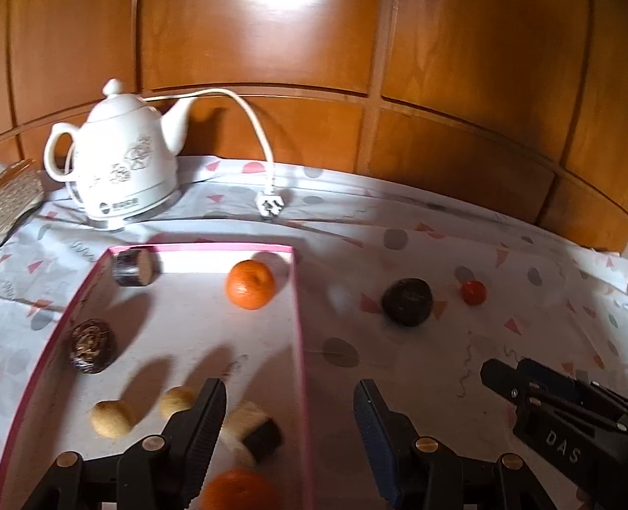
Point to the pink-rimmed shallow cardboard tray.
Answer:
[295,355]

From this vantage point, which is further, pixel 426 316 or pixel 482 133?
pixel 482 133

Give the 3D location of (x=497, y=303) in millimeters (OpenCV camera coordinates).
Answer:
(221, 49, 314)

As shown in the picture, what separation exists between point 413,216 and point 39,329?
0.487 metres

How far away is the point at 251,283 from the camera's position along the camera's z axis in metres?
0.226

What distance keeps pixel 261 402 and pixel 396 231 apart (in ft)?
0.842

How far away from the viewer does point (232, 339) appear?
0.214 m

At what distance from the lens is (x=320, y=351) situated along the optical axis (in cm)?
21.7

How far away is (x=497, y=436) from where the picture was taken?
17.2cm

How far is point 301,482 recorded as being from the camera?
5.29 inches

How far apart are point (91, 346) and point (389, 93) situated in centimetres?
48.3

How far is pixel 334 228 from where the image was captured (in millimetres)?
357

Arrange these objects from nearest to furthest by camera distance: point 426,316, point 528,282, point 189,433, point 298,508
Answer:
point 189,433 → point 298,508 → point 426,316 → point 528,282

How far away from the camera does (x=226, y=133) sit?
45.4 centimetres

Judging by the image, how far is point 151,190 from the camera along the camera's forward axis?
348 mm

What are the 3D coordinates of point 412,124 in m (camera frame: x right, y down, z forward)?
(0.158, -0.211, 0.437)

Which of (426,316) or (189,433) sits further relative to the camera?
(426,316)

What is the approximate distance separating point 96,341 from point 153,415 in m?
0.069
